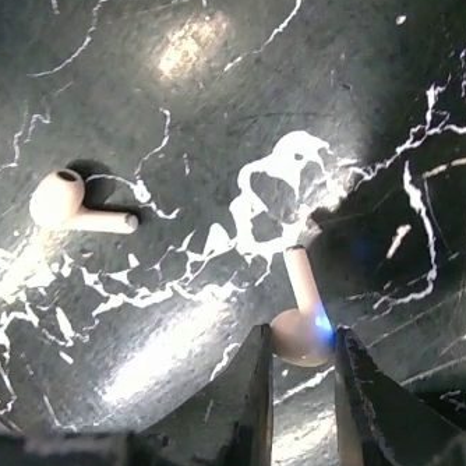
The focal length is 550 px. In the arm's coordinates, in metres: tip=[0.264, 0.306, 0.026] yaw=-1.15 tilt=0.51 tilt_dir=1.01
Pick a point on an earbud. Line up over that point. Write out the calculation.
Earbud: at (300, 331)
Spot straight below the gripper: (304, 335)
Error right in the image ≈ 0.000 m
Error up in the image ≈ 0.004 m
Image right, in the arm's axes = (cos(yaw), sin(yaw)) = (cos(-1.15), sin(-1.15)) = (0.408, -0.913)
Image up, in the arm's axes = (-sin(yaw), cos(yaw)) = (0.913, 0.408)
Move = error right × image right + error up × image up = 0.000 × (0.408, -0.913) + 0.004 × (0.913, 0.408) = (0.004, 0.002) m
New position = tip + move = (0.264, 0.306) + (0.004, 0.002) = (0.268, 0.308) m
Length of the move = √(0.004² + 0.002²) = 0.004 m
Lined up to begin with (within 0.02 m)? 0.004 < 0.02, so yes
